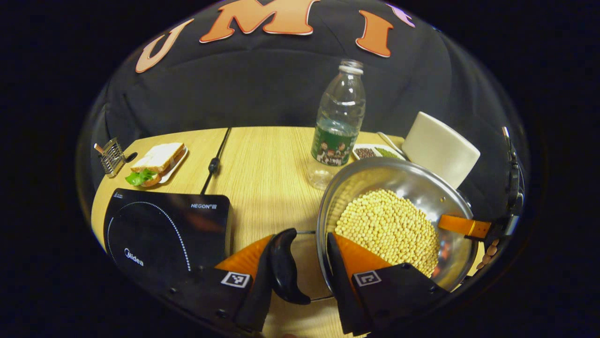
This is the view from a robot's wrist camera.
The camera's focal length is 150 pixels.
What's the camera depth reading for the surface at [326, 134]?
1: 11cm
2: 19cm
2: 19cm
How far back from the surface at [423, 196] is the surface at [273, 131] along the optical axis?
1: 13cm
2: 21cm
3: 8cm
2: 21cm
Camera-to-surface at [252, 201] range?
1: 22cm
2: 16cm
1: 22cm
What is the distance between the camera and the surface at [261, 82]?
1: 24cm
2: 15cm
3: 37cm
3: 37cm
